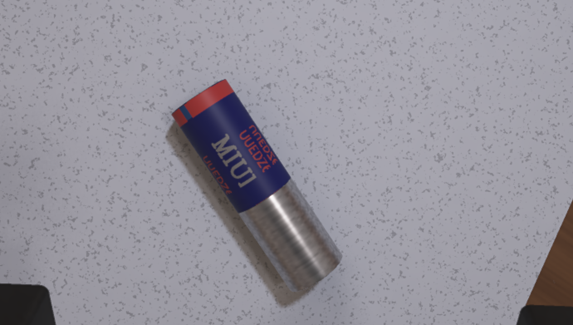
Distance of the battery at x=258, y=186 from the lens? About 186 mm.
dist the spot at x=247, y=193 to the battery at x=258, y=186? About 4 mm.
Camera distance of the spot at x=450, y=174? About 213 mm.
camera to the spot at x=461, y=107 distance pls About 211 mm.
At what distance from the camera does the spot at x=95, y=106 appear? About 201 mm.
